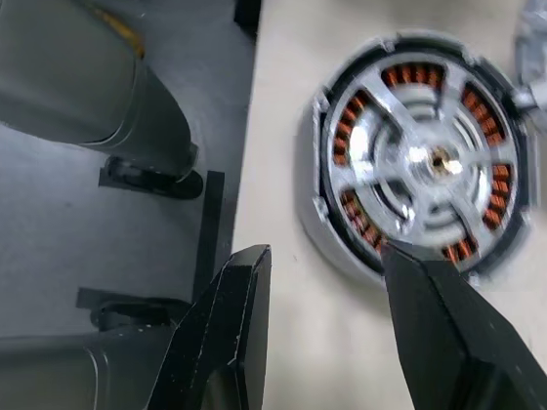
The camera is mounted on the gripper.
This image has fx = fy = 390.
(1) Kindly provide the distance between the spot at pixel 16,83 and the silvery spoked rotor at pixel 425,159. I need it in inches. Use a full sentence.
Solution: Between the spot at pixel 16,83 and the silvery spoked rotor at pixel 425,159, the distance is 9 inches.
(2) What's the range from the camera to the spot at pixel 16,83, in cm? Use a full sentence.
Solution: The camera is separated from the spot at pixel 16,83 by 23 centimeters.
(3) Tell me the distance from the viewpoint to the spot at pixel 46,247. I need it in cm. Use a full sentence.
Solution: Relative to the camera, the spot at pixel 46,247 sits at a depth of 80 centimeters.
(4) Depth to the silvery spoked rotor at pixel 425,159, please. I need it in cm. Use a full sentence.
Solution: The z-distance from the camera to the silvery spoked rotor at pixel 425,159 is 14 centimeters.
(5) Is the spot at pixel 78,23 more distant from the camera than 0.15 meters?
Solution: yes
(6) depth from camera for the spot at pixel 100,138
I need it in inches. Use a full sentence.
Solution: Relative to the camera, the spot at pixel 100,138 sits at a depth of 12 inches.
